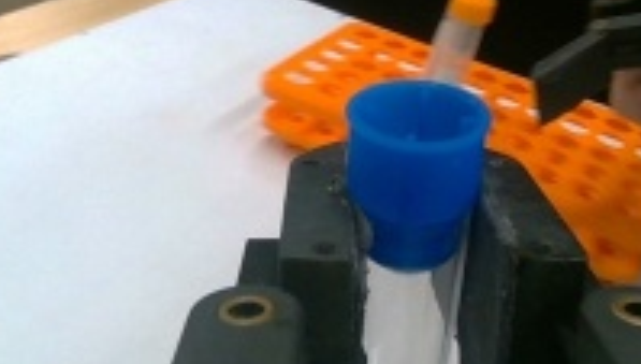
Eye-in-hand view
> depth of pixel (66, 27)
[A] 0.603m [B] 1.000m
A
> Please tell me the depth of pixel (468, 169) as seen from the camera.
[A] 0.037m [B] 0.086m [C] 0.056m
B
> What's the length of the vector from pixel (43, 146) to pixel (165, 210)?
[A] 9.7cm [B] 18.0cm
A
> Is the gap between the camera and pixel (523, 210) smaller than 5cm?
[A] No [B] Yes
A
